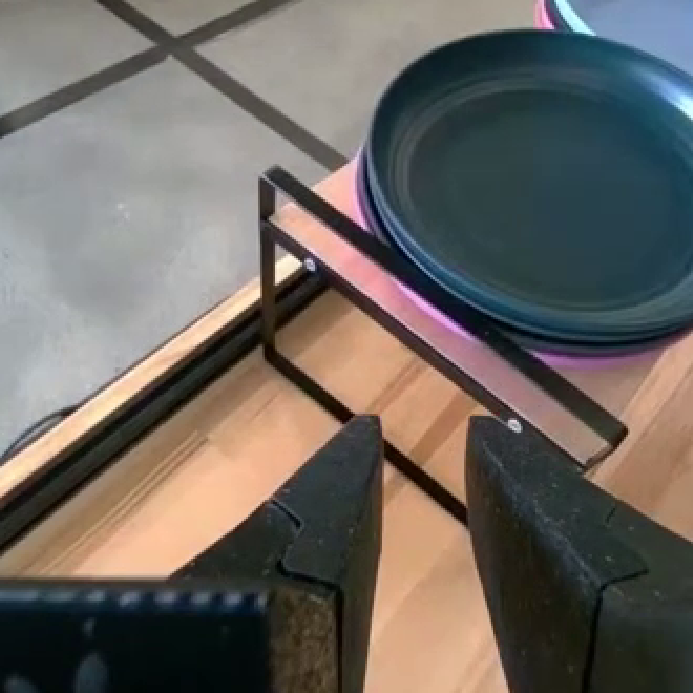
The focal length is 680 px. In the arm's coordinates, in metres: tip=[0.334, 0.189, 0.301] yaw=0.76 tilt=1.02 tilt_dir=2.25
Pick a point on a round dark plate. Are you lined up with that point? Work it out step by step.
Round dark plate: at (565, 179)
Spot straight below the gripper: below the picture
Error right in the picture ≈ 0.105 m
Error up in the picture ≈ 0.224 m
Picture right, in the arm's axes = (cos(yaw), sin(yaw)) = (cos(0.76), sin(0.76)) = (0.725, 0.689)
Picture up, in the arm's axes = (-sin(yaw), cos(yaw)) = (-0.689, 0.725)
Move = error right * picture right + error up * picture up = 0.105 * (0.725, 0.689) + 0.224 * (-0.689, 0.725) = (-0.078, 0.235) m
Target = tip + move = (0.334, 0.189) + (-0.078, 0.235) = (0.256, 0.424) m
Length of the move = sqrt((-0.078)^2 + 0.235^2) = 0.248 m
Lined up (within 0.02 m)? 0.248 >= 0.02, so no
